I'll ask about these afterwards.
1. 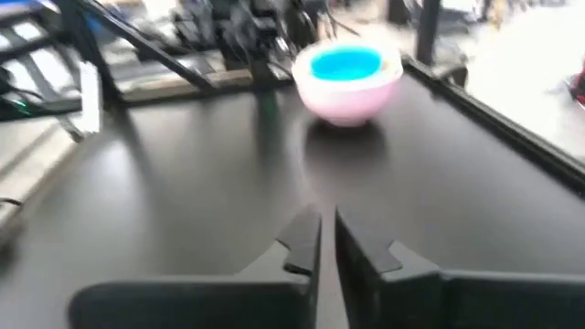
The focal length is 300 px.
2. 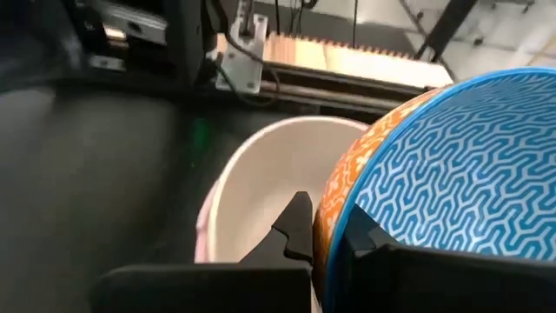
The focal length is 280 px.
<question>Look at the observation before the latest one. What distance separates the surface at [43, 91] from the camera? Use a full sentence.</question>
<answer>The photo places the surface at [43, 91] at a depth of 27.7 in.</answer>
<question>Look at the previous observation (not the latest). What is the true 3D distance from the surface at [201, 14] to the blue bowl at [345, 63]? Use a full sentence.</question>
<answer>The straight-line distance between the surface at [201, 14] and the blue bowl at [345, 63] is 10.7 in.</answer>
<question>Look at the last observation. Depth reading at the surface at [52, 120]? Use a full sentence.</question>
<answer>The estimated depth of the surface at [52, 120] from the camera is 11.0 in.</answer>
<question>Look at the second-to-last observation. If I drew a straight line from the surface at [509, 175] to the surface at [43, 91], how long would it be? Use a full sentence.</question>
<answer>The actual distance between the surface at [509, 175] and the surface at [43, 91] is close to 37.5 in.</answer>
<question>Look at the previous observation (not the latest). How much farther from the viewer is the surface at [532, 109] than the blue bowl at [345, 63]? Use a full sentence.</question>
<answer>With the blue bowl at [345, 63] set to zero depth, the surface at [532, 109] sits at 51.9 in.</answer>
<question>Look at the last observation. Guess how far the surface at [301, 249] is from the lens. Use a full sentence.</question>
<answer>The depth of the surface at [301, 249] is 2.5 in.</answer>
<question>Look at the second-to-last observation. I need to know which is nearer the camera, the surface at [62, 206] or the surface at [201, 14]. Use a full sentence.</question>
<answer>Of the two, the surface at [62, 206] and the surface at [201, 14], the one nearest the camera is the surface at [62, 206].</answer>
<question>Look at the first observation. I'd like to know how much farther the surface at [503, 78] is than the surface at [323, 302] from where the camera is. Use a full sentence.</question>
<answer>The surface at [503, 78] is farther from the camera than the surface at [323, 302] by 79.3 in.</answer>
